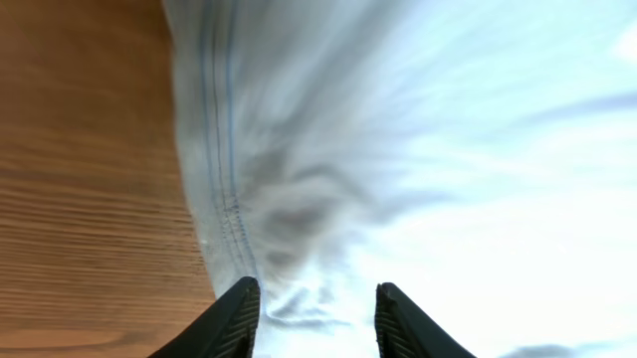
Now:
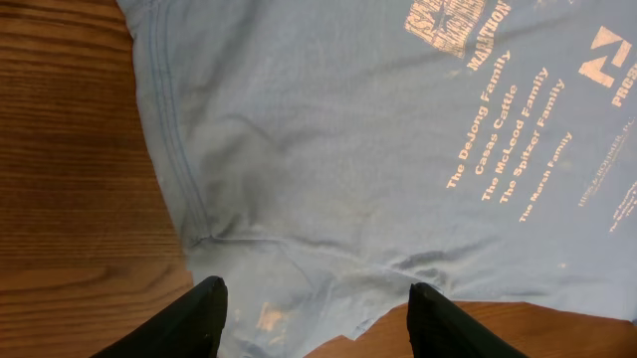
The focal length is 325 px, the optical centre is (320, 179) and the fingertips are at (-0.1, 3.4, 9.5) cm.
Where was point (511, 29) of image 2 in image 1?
out of view
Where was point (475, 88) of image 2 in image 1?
out of view
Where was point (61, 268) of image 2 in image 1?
[69, 330]
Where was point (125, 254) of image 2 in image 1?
[151, 320]
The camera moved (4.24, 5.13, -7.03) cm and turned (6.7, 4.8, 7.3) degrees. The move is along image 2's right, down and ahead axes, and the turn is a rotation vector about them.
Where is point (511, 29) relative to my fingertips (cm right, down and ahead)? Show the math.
Same point in image 1: out of view, so can't triangulate
Depth ~ 23.4 cm
Right of the camera ~ 14.0 cm
Down from the camera ~ -11.0 cm
From the fingertips = (right, down, depth) - fingertips = (14.0, -11.0, 23.4) - (-0.1, 3.4, 9.5) = (14.1, -14.4, 13.9) cm
Would the fingertips close on that exact spot? no
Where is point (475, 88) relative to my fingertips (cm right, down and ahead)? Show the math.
Same point in image 1: out of view, so can't triangulate
Depth ~ 24.2 cm
Right of the camera ~ 11.7 cm
Down from the camera ~ -6.9 cm
From the fingertips = (right, down, depth) - fingertips = (11.7, -6.9, 24.2) - (-0.1, 3.4, 9.5) = (11.8, -10.3, 14.7) cm
Would the fingertips close on that exact spot? no
